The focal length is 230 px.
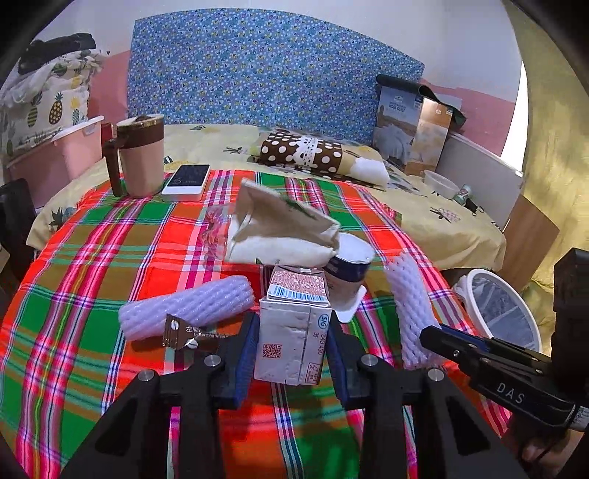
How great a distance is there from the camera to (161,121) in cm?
26.7

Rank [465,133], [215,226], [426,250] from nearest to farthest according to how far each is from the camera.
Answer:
[215,226]
[426,250]
[465,133]

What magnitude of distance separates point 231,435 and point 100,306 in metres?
0.168

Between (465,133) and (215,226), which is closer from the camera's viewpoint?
(215,226)

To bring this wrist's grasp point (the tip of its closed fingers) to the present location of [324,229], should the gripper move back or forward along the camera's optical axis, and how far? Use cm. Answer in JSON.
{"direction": "forward", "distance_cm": 3.7}

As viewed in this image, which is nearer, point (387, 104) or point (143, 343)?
point (143, 343)

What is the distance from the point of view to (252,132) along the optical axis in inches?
42.29

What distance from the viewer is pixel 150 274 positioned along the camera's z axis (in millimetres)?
201

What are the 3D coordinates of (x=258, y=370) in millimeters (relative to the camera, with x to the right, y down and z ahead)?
(-18, 60, 110)

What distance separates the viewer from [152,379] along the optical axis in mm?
62

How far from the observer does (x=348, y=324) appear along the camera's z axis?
0.670ft

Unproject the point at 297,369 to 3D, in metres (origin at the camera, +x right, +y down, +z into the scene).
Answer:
(0.003, 0.059, 0.111)

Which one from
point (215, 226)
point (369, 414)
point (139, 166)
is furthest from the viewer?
point (139, 166)

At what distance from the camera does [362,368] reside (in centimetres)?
7.4

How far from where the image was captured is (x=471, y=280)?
30.3 cm

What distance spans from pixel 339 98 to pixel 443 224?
1.036 meters

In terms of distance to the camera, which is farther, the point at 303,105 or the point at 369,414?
the point at 303,105

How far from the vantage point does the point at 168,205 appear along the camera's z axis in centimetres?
29.9

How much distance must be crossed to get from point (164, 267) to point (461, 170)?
1.512 metres

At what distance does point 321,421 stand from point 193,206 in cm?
30.9

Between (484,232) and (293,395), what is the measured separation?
105.5 centimetres

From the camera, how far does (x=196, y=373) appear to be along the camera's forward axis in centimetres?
6.9

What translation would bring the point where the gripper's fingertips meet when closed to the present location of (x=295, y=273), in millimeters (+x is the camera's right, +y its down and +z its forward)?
(2, -25, 15)

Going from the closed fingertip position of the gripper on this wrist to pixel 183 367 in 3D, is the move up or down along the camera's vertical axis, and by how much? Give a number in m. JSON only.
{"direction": "down", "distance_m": 0.048}

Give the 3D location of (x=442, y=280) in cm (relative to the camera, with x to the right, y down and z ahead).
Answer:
(21.8, 3.2, 27.6)

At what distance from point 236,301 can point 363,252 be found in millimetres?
115

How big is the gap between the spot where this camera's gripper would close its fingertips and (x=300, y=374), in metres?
0.034
